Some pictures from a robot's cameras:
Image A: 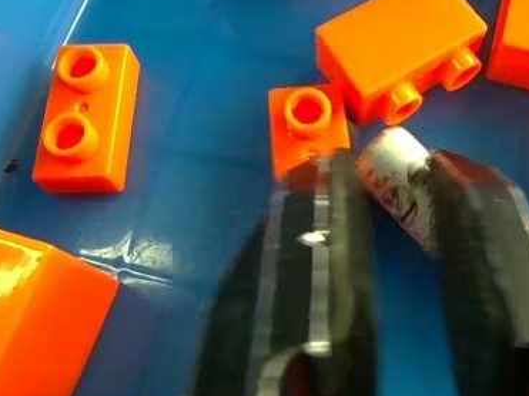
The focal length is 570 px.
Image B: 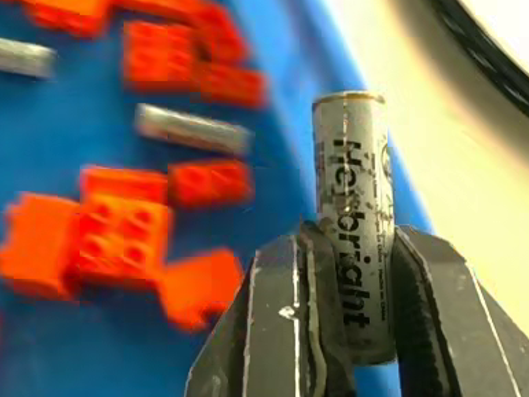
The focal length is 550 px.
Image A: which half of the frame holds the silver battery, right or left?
right
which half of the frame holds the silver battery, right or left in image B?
left
